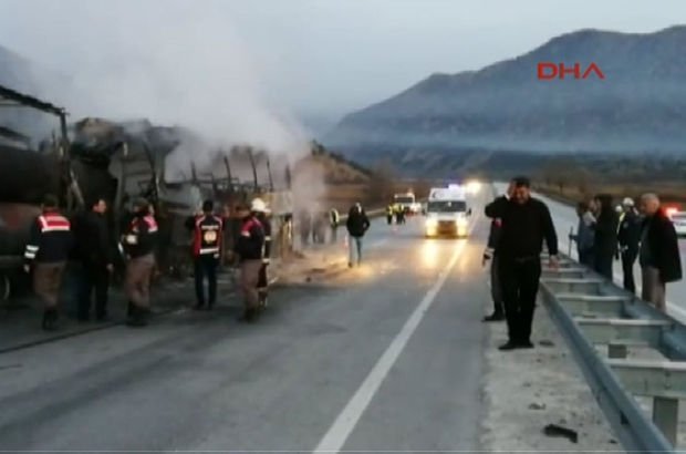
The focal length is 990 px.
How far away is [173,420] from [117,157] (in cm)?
1094

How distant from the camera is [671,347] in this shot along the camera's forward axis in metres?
7.54

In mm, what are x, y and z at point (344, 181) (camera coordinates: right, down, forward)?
(118, -3259, 69938)

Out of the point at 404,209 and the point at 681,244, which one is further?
the point at 404,209

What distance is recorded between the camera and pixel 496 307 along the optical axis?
1377 centimetres

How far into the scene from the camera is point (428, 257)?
29391 mm

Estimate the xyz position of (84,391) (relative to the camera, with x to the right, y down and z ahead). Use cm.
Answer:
(-224, 142, 854)

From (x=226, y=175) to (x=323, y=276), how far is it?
121 inches

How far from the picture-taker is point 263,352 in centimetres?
1079

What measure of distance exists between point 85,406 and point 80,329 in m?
4.88

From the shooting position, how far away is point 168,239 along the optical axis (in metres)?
18.2

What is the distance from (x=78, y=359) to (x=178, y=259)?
28.2 ft

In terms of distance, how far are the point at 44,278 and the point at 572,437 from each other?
7659 mm

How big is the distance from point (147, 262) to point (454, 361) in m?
4.91

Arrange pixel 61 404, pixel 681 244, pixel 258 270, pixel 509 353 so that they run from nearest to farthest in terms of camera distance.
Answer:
pixel 61 404 → pixel 509 353 → pixel 258 270 → pixel 681 244

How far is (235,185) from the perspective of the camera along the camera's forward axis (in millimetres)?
21797

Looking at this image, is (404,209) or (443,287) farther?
(404,209)

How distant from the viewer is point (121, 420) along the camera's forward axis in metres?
7.43

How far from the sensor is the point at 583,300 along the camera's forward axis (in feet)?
32.6

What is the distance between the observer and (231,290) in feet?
59.0

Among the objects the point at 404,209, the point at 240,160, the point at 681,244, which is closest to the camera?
the point at 240,160

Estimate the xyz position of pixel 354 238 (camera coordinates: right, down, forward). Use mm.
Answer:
(297, 297, 25219)

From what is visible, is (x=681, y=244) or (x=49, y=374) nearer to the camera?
(x=49, y=374)
